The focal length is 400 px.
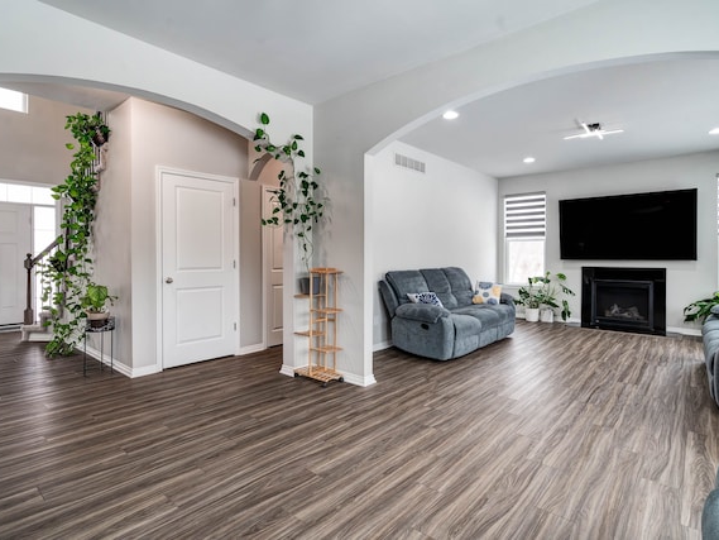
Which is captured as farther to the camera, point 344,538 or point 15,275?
point 15,275

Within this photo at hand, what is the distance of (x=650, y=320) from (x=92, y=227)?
7.85 meters

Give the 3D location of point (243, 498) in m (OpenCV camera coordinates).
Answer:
(-0.57, 1.13, 1.96)

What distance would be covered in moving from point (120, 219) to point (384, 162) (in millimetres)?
3036

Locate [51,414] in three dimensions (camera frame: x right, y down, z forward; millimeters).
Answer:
(-2285, 1070, 2982)

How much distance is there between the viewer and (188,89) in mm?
3113

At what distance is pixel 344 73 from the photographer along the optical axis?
333 cm

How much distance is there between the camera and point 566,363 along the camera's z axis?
438 centimetres

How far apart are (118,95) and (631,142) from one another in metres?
6.12

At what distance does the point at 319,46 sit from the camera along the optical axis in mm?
2893

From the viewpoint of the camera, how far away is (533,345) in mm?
5216

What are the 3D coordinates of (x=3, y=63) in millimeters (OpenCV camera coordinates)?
(-2010, -1163, 2274)

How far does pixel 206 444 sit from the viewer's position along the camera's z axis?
2.52m

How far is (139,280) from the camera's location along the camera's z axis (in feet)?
12.8

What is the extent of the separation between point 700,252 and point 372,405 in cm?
578

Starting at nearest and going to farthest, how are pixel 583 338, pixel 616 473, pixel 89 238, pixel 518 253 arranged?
pixel 616 473, pixel 89 238, pixel 583 338, pixel 518 253

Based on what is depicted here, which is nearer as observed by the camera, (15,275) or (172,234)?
(172,234)

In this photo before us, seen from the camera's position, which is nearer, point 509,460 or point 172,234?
point 509,460

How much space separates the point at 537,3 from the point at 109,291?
4.56 meters

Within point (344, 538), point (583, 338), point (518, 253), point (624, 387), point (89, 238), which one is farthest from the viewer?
point (518, 253)

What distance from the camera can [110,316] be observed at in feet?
13.6

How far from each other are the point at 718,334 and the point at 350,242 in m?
3.49

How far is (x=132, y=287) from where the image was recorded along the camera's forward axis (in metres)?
3.87
